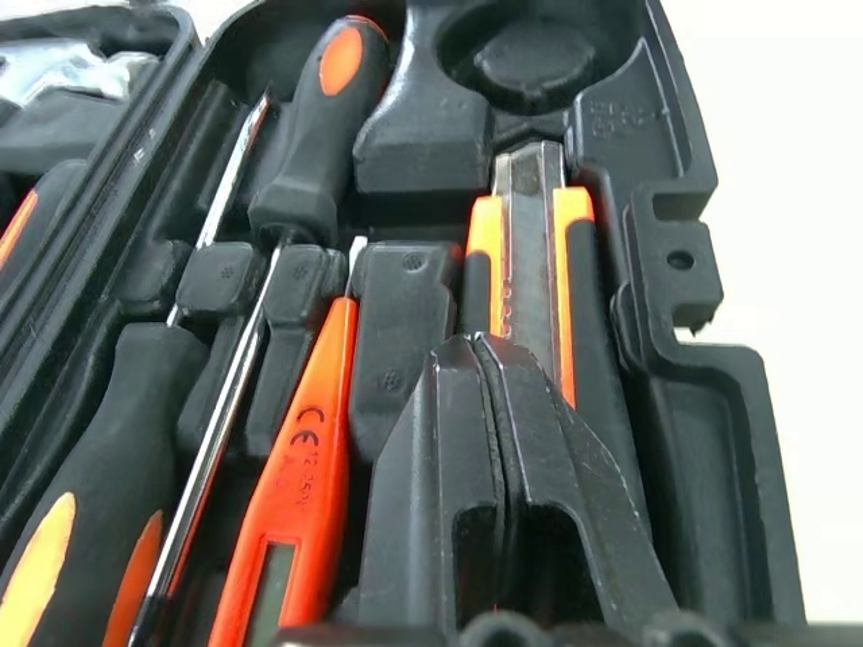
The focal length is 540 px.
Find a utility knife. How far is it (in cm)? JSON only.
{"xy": [540, 270], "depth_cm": 11.6}
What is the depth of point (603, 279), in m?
0.113
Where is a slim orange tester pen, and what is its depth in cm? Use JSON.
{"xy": [290, 500], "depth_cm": 9.6}
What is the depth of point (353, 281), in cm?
12.1
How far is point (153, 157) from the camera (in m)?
0.146
